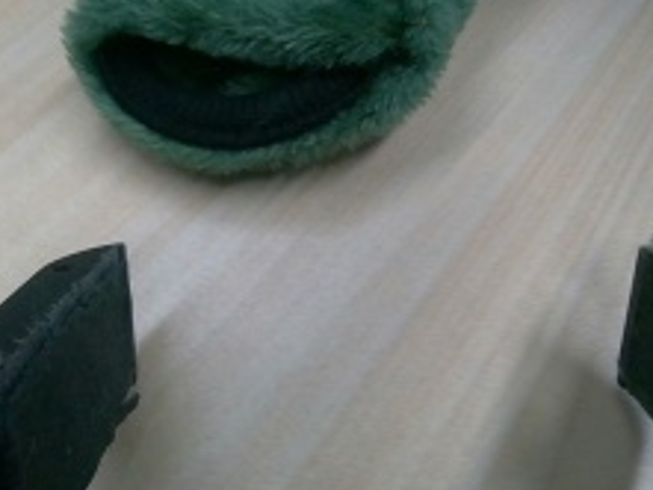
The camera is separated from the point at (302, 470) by 9.8 centimeters.
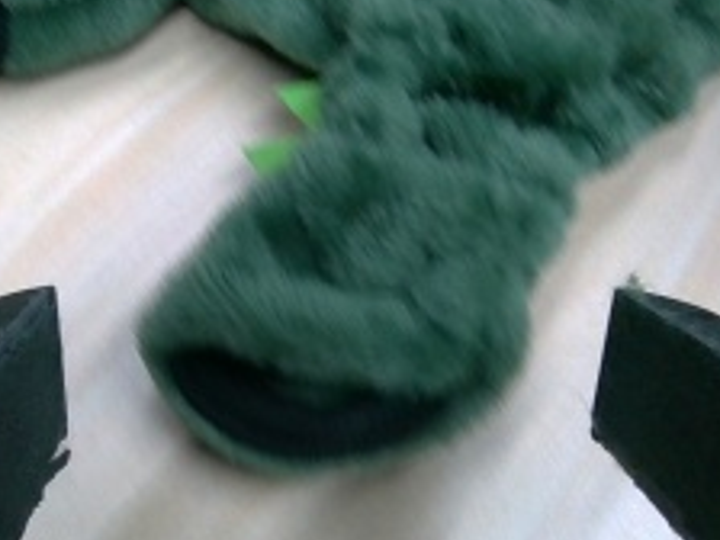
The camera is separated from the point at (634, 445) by 8.9 centimeters.
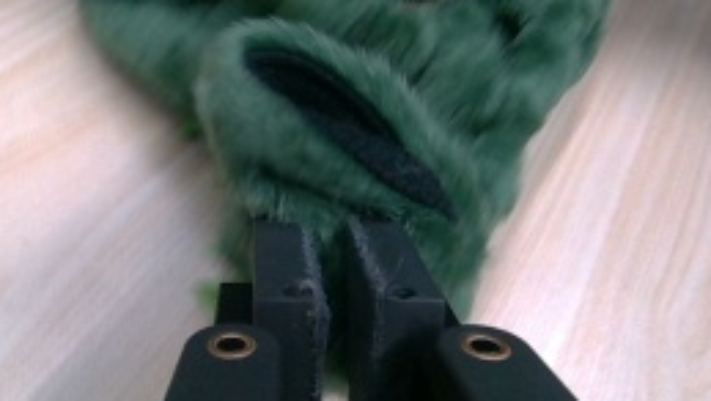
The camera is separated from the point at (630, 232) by 21.5 centimeters.
